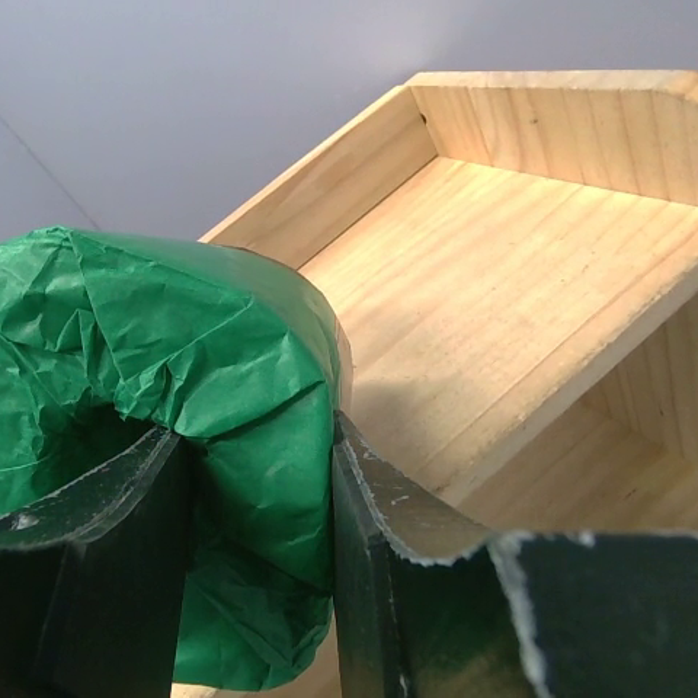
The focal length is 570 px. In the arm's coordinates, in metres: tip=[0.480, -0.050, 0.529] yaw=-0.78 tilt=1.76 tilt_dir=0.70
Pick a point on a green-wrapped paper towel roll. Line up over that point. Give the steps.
Green-wrapped paper towel roll: pixel (63, 338)
Spot straight below the gripper: (263, 420)
Offset right in the picture ≈ -0.020 m
Offset up in the picture ≈ -0.013 m, ignoring height (the point only appears above the landing spot because of the viewpoint)
Picture right, in the arm's axes = (cos(yaw), sin(yaw)) = (cos(-0.78), sin(-0.78)) = (0.711, -0.703)
Picture up, in the arm's axes = (-sin(yaw), cos(yaw)) = (0.703, 0.711)
Move = offset right × picture right + offset up × picture up = -0.020 × (0.711, -0.703) + (-0.013) × (0.703, 0.711) = (-0.023, 0.005) m
Target = tip + move = (0.480, -0.050) + (-0.023, 0.005) = (0.457, -0.045) m
Length of the move = √((-0.023)² + 0.005²) = 0.024 m
Lined up before moving (within 0.02 m)? 0.024 ≥ 0.02, so no
